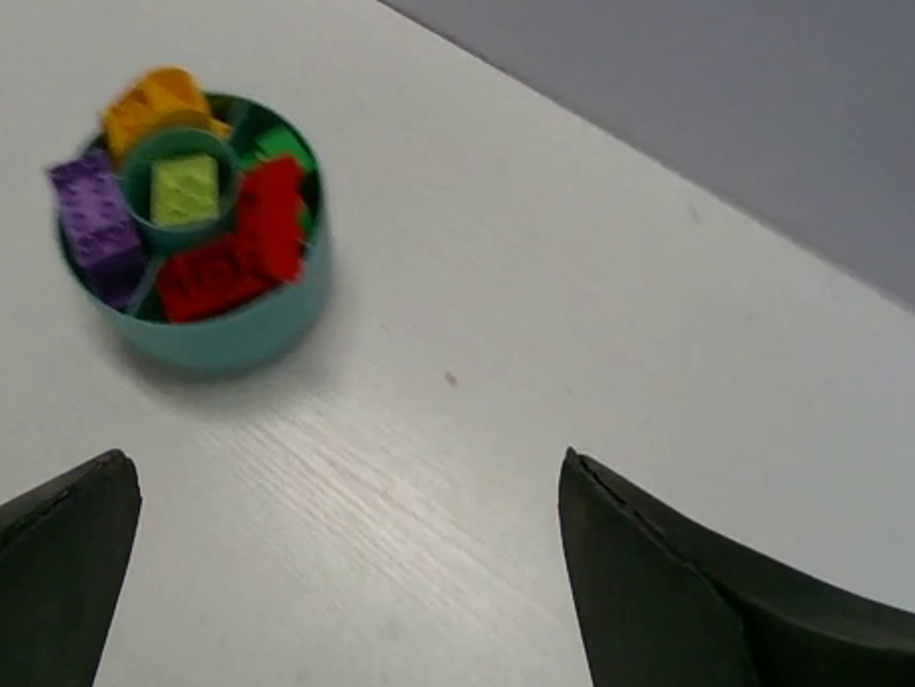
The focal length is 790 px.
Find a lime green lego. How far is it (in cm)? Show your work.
Pixel: (187, 181)
Opposite edges: (153, 192), (217, 189)
Span in the image = sqrt((217 - 153)^2 + (192 - 189)^2) = 64 px
Real span ≈ 3.4 cm
Distance from the camera = focal length * real span / span in the image = 790 * 3.4 / 64 = 42.0 cm
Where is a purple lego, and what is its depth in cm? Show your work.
Pixel: (97, 225)
Opposite edges: (74, 161), (125, 302)
Span in the image = sqrt((125 - 74)^2 + (302 - 161)^2) = 150 px
Real span ≈ 7.9 cm
Distance from the camera = focal length * real span / span in the image = 790 * 7.9 / 150 = 41.6 cm
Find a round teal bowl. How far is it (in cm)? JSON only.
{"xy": [235, 341], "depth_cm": 43.4}
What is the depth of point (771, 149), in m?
0.48
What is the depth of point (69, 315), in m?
0.51
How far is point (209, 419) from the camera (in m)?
0.49
